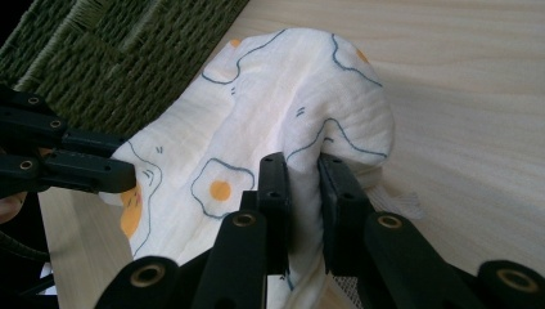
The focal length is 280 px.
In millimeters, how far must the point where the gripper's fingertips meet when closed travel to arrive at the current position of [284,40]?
57

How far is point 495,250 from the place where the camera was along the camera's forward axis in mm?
123

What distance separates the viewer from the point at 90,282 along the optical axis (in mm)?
279

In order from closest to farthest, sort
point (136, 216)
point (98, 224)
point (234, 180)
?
point (234, 180)
point (136, 216)
point (98, 224)

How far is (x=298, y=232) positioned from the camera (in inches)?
3.36

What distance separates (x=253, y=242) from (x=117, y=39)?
275 millimetres

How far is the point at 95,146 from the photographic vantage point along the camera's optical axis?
15.9 centimetres

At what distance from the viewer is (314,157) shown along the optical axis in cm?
9.3

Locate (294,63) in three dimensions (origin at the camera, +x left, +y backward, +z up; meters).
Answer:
(-0.009, -0.111, 0.036)

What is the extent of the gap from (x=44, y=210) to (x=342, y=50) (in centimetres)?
49.8

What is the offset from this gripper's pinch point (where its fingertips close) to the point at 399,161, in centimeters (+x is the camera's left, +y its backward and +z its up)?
(-6.4, -4.8, 0.2)

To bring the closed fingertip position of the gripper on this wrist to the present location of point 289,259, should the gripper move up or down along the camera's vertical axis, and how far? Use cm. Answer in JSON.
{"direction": "down", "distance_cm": 2.5}

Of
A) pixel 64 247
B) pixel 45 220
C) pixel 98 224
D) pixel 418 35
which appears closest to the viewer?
pixel 418 35

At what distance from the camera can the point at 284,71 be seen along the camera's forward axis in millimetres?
113

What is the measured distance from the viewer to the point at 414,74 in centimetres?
17.5

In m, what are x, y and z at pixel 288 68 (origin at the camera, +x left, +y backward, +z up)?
(-0.007, -0.113, 0.034)

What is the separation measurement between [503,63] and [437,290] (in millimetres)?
158

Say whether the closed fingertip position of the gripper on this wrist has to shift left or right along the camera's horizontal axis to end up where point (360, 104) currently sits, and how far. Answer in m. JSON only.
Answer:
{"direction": "right", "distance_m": 0.021}

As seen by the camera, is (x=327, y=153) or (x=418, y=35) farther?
(x=418, y=35)

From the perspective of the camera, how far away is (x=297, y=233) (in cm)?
8.5

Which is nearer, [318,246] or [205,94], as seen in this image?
[318,246]

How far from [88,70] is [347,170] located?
27.1cm

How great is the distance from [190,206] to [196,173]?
0.015 metres

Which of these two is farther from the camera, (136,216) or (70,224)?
(70,224)

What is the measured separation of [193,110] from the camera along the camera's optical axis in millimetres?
153

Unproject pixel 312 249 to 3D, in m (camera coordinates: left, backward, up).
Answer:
(-0.012, -0.085, -0.029)

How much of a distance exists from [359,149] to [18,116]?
0.184 metres
